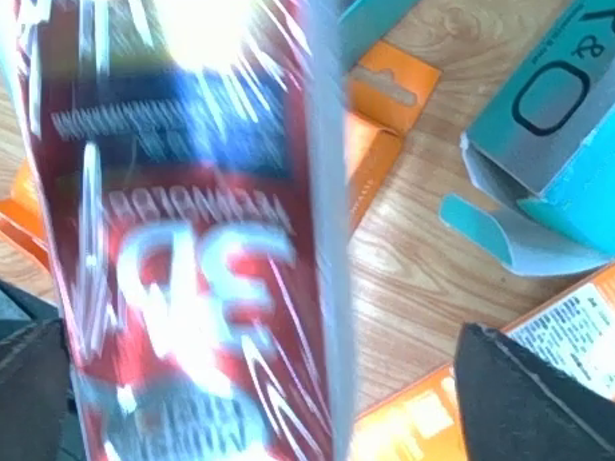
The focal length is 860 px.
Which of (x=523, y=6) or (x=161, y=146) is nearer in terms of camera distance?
(x=161, y=146)

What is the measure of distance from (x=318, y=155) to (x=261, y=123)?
1.2cm

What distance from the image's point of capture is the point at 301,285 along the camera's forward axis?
6.43 inches

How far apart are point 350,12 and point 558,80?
7.1 centimetres

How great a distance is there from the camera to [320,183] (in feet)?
0.514

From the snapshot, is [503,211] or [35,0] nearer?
[35,0]

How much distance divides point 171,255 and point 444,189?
18.0 cm

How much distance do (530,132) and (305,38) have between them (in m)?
0.146

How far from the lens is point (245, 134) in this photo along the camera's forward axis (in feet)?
0.498

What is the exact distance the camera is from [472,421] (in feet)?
0.470

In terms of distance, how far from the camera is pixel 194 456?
0.585ft

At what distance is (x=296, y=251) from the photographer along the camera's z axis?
0.526ft

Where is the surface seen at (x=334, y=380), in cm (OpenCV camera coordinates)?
(0.5, 3.0, 17.2)

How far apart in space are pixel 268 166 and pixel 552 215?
140mm

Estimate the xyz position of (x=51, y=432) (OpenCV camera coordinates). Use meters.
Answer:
(-0.044, 0.034, 0.144)

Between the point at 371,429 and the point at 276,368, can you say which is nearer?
the point at 276,368

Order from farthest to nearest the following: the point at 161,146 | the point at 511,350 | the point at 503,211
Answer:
the point at 503,211 → the point at 161,146 → the point at 511,350

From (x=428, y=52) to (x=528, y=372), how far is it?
0.222 metres

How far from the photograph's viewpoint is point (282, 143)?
0.499ft

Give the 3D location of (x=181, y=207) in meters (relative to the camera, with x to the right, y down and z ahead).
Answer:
(-0.023, -0.004, 0.157)

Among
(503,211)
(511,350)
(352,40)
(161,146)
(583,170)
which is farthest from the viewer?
(352,40)

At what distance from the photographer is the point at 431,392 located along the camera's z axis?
29.1cm

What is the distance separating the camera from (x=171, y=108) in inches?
5.92
